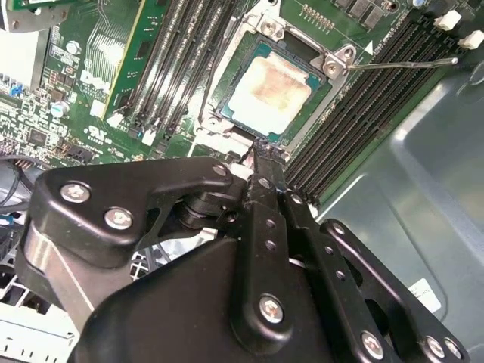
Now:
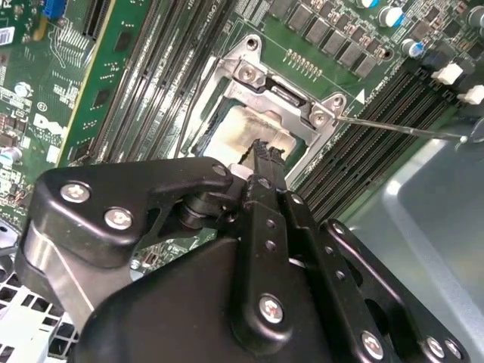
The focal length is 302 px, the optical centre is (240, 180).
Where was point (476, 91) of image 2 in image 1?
[474, 36]
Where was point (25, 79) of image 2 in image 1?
[75, 38]
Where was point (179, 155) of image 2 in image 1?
[205, 109]
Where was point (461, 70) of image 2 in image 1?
[460, 16]
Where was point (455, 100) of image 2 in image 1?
[455, 46]
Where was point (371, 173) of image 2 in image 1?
[379, 121]
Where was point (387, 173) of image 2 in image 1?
[394, 122]
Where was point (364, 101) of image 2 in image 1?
[372, 52]
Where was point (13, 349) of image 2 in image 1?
hidden
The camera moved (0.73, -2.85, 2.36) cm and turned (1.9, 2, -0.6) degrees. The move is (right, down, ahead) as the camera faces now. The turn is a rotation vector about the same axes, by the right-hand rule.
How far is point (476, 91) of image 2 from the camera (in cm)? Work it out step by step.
Same point in image 1: (474, 36)
Lens distortion: small
Corrected for the turn = (474, 36) rotated by (-1.9, -2, 0.6) degrees = (456, 54)
Parallax in y = 54 - 91 = -37 px
Pixels from centre = 54 - 180 = -126 px
Depth = (focal length * move down - pixels from centre * move ahead) / parallax = (302 * (-2.85) - (-126) * 2.36) / (-37) = (-860.7 - (-297.36)) / (-37) = -563.34 / (-37) = 15.2 cm
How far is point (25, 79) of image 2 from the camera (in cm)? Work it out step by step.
Same point in image 1: (75, 38)
Lens distortion: small
Corrected for the turn = (75, 38) rotated by (-1.9, -2, 0.6) degrees = (65, 46)
Parallax in x = 65 - 25 = 40 px
Pixels from centre = 65 - 240 = -175 px
Depth = (focal length * move right - pixels from centre * move ahead) / parallax = (302 * 0.73 - (-175) * 2.36) / 40 = (220.46 - (-413)) / 40 = 633.46 / 40 = 15.8 cm
